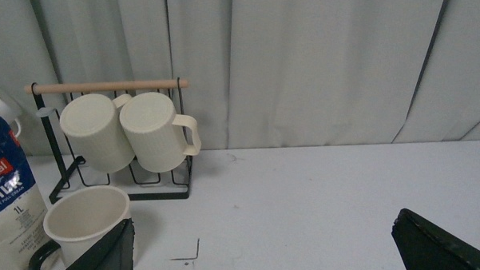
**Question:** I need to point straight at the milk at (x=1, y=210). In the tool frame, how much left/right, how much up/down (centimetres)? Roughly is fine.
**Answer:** left 23; down 14

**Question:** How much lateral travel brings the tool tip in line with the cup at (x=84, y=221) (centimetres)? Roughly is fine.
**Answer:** left 19

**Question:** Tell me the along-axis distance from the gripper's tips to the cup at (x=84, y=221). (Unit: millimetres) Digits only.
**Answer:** 231

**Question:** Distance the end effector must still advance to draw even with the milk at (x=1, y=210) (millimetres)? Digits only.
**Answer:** 167

